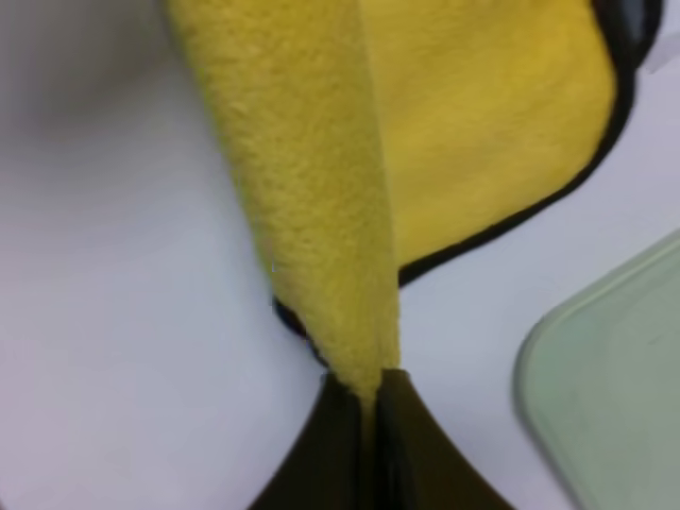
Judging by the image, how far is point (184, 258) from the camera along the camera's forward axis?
0.230m

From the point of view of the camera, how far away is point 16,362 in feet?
0.756

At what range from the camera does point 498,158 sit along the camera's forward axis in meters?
0.230

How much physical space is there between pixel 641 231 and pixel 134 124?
0.194 metres

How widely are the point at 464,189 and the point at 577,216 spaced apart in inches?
2.06

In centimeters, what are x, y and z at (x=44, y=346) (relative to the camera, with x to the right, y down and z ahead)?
(-10.5, 3.2, 23.0)

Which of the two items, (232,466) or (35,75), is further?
(232,466)

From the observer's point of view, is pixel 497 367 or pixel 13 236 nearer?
pixel 13 236

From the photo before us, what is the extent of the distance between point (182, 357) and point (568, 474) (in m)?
0.174

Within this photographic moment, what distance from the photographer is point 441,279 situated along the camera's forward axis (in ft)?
0.820

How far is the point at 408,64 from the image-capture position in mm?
210

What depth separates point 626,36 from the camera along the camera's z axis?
230 mm

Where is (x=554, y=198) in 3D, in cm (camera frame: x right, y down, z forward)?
(8.0, -2.2, 24.6)

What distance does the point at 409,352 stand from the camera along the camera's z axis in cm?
25.6

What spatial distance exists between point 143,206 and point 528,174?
136 millimetres

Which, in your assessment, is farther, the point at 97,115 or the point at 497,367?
the point at 497,367

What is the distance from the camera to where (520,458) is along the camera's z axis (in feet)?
0.918

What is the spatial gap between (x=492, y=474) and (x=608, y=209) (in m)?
0.121

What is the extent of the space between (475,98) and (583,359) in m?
0.122

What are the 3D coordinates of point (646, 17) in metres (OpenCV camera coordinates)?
(0.108, -0.084, 0.231)

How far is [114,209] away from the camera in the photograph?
0.221 m
